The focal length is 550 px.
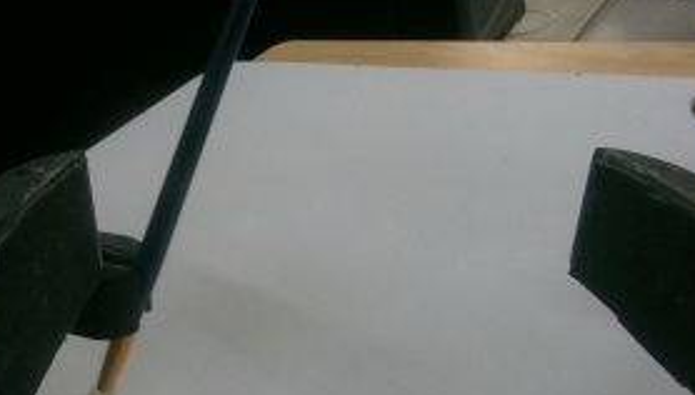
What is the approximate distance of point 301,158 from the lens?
0.417 metres

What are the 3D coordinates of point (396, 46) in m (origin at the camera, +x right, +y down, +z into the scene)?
(0.052, -0.166, 0.600)

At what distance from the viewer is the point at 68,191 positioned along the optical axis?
83 millimetres

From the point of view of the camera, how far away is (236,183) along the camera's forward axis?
40.9cm

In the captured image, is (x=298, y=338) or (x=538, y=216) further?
(x=538, y=216)

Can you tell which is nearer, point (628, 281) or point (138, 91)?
point (628, 281)

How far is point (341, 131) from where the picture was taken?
1.431 feet

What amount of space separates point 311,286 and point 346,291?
0.022 metres

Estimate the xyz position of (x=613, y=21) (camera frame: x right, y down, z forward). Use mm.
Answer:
(954, -637, 2040)

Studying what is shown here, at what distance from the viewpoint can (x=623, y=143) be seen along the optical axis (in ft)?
1.130

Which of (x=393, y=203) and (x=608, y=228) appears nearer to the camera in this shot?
(x=608, y=228)

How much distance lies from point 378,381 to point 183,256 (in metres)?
0.166

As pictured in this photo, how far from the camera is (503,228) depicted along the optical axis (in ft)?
1.007

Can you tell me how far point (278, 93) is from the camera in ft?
1.720

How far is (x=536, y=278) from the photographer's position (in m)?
0.273

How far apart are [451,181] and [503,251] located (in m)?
0.072

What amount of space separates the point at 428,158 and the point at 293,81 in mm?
213

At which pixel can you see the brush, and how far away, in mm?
(186, 163), 140 mm
